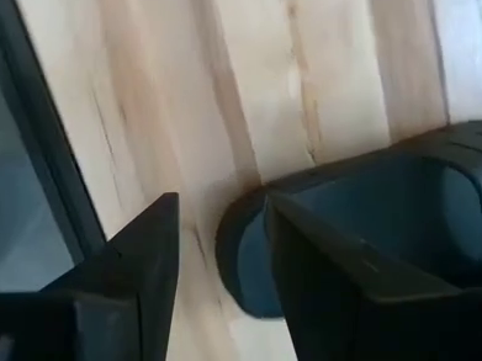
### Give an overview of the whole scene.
Two black gripper fingers reach in from the bottom over a pale wooden surface with brown grain. A dark, round-ended container sits on the right, and part of a grey object with a black edge shows on the left. The image is somewhat blurry.

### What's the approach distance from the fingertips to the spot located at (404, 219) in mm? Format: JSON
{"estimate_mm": 118}

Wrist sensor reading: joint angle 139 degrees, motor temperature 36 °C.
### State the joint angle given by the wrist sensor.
139 degrees

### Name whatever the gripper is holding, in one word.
Nothing

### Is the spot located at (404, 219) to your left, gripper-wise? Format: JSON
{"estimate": false}

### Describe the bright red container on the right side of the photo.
The container on the right isn't bright red; it is dark, nearly black, with a rounded end.

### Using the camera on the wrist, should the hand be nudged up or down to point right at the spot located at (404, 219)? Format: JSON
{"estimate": "down"}

